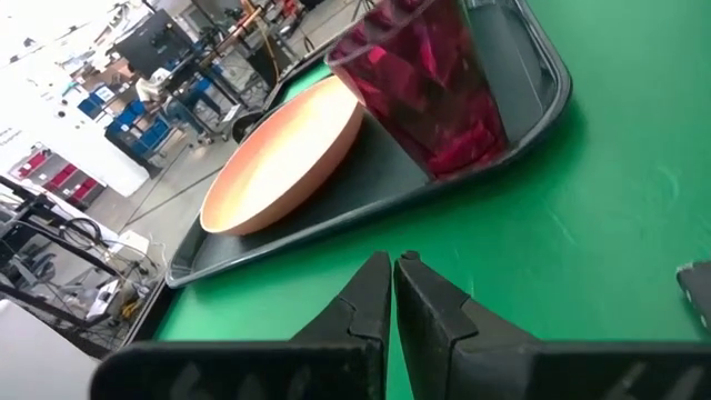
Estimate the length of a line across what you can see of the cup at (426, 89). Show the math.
True span ≈ 6.9 cm
Endpoints: (384, 127), (472, 49)
Span in the image = sqrt((472 - 384)^2 + (127 - 49)^2) = 118 px
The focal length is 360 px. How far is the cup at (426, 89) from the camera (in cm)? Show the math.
Depth = focal length * true span / span in the image = 360 * 6.9 / 118 = 21.1 cm
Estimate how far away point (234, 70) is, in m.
4.53
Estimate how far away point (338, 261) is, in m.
0.27
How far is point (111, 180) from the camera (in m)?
5.16
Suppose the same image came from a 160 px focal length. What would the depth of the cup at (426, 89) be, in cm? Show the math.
Depth = focal length * true span / span in the image = 160 * 6.9 / 118 = 9.4 cm
